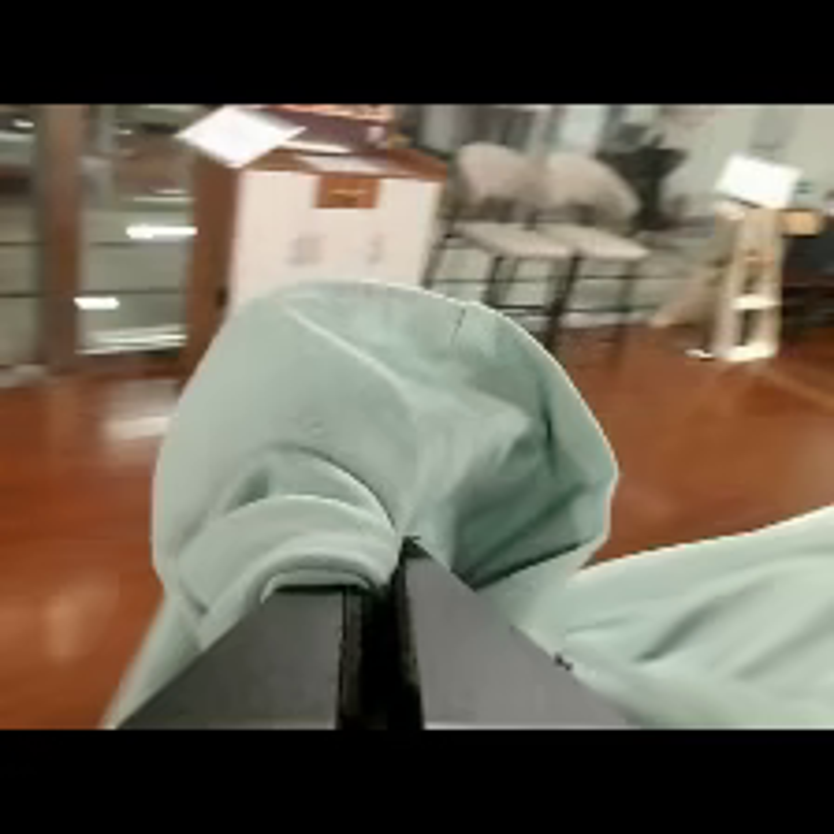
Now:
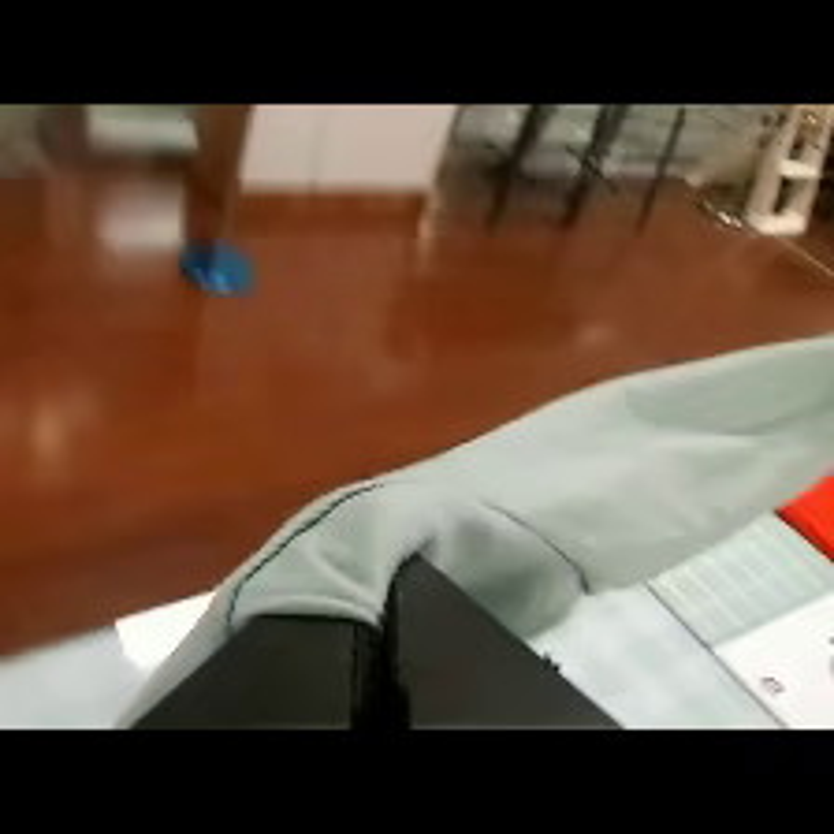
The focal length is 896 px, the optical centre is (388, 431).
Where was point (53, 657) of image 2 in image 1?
out of view
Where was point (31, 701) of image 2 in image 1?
out of view
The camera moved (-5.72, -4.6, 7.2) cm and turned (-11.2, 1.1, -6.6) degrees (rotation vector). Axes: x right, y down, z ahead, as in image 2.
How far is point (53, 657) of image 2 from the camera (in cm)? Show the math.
Match in image 1: out of view, so can't triangulate
Depth by eye ~ 77.3 cm
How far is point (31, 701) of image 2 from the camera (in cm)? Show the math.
Match in image 1: out of view, so can't triangulate
Depth by eye ~ 73.8 cm
